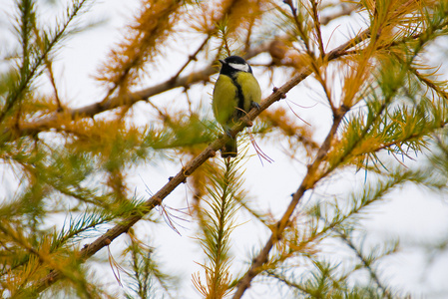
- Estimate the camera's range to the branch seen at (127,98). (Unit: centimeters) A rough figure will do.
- 76 centimetres
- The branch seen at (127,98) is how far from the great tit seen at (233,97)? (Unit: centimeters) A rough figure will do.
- 16 centimetres
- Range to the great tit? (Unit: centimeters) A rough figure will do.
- 86 centimetres
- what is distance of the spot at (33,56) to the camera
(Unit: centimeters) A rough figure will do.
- 56 centimetres
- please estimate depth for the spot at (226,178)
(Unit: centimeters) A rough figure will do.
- 54 centimetres
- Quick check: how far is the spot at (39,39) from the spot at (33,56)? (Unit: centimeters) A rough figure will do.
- 2 centimetres
